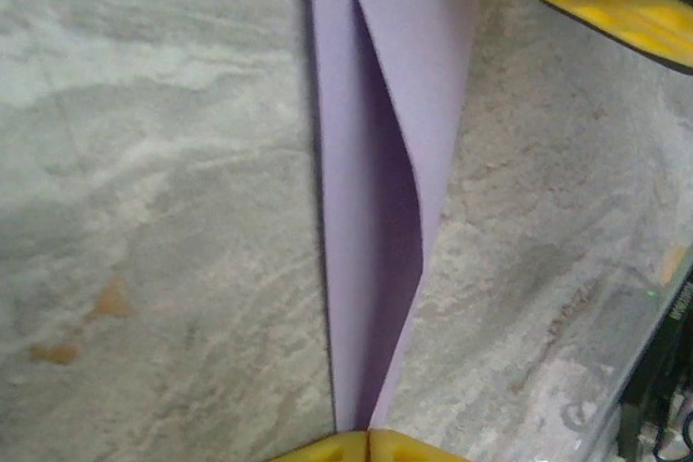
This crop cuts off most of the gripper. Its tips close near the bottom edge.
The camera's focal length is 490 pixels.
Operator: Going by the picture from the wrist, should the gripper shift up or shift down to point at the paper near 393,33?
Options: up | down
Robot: up
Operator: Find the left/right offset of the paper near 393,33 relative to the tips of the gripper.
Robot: right by 0.4 centimeters
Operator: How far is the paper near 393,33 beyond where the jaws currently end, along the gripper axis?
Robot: 1.9 centimeters
